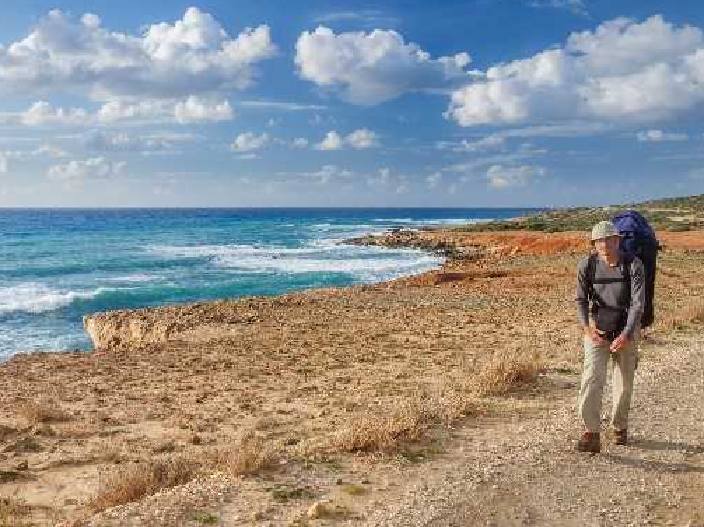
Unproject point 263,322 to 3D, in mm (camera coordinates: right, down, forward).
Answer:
(-2422, 1617, 18403)

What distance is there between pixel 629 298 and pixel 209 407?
6332mm

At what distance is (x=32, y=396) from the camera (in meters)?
11.4

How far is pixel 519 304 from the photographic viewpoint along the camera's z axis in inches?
789

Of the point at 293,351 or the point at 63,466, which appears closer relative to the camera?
the point at 63,466

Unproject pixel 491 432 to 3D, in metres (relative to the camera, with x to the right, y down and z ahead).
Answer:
(1.47, 1.78, 7.07)

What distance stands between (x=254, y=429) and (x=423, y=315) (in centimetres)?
1075

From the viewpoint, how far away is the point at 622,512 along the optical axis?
5.06 metres

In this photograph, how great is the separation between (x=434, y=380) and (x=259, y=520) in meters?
6.02

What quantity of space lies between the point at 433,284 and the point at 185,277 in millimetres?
17426

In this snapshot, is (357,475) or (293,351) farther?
(293,351)

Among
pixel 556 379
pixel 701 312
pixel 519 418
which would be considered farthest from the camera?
pixel 701 312

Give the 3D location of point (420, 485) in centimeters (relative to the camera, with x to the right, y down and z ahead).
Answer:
(57, 186, 560)

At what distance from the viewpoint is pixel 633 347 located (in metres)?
6.11

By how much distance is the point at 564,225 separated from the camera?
212 feet

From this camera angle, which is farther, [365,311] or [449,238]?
[449,238]

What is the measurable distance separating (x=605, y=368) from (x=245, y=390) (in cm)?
636

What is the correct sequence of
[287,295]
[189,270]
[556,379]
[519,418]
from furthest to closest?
1. [189,270]
2. [287,295]
3. [556,379]
4. [519,418]

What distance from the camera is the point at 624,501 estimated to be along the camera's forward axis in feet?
17.2

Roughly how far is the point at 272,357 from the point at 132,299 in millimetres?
18222

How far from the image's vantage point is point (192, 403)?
1028 centimetres

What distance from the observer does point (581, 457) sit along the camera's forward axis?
20.3 ft

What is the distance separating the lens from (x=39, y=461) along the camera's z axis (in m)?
7.78
